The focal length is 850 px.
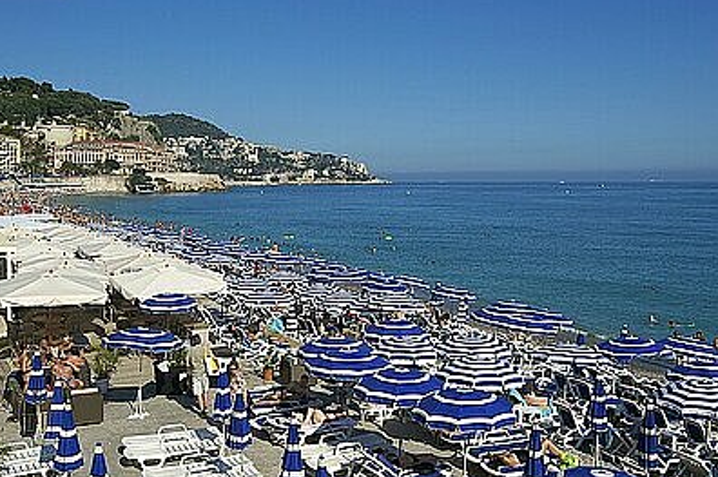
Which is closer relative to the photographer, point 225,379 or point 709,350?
point 225,379

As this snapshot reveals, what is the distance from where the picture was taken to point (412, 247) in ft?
184

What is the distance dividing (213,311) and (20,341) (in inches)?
332

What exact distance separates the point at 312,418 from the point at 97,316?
24.7 ft

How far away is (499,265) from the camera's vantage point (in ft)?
149

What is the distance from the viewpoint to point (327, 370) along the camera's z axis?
10.9 meters

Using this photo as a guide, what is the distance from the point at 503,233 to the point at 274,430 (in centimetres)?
5810

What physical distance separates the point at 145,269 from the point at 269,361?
283 cm

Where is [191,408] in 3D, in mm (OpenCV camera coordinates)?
(-2328, 2366, 11737)

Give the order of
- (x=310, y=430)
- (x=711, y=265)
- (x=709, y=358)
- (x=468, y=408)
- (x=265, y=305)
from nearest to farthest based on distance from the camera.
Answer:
(x=468, y=408) < (x=310, y=430) < (x=709, y=358) < (x=265, y=305) < (x=711, y=265)

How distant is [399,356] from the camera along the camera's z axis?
1401cm

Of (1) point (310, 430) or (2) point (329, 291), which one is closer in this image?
(1) point (310, 430)

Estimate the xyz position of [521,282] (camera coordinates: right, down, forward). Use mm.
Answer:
(7501, 2015, 39367)

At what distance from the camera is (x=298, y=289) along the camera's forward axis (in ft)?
86.6

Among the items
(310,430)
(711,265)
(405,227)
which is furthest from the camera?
(405,227)

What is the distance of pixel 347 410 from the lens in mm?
11596

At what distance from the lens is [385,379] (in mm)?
10078

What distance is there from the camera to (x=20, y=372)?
37.8ft

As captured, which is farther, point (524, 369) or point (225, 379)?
point (524, 369)

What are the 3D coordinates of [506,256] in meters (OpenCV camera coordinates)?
(8.65, 1.06, 49.82)

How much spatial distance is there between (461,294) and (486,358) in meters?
13.0

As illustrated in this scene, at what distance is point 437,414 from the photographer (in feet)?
29.0

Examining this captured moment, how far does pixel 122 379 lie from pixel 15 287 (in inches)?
85.4
